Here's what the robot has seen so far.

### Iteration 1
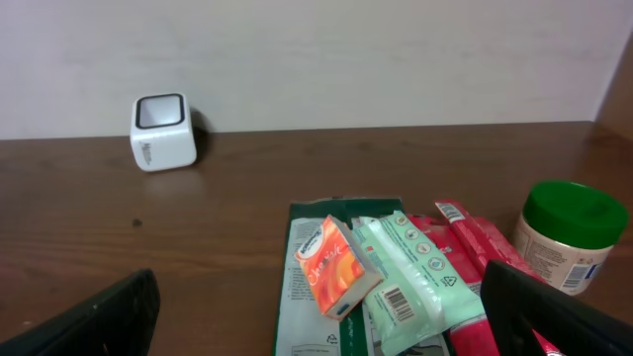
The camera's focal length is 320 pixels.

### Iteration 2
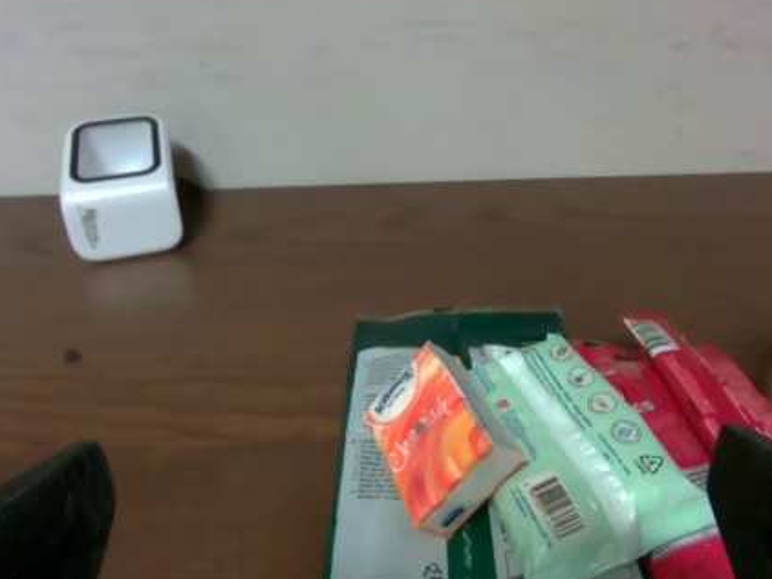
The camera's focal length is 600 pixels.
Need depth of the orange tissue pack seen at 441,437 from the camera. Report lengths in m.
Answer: 0.253 m
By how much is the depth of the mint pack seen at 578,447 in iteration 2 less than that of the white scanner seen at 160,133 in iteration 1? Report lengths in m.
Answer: 0.204 m
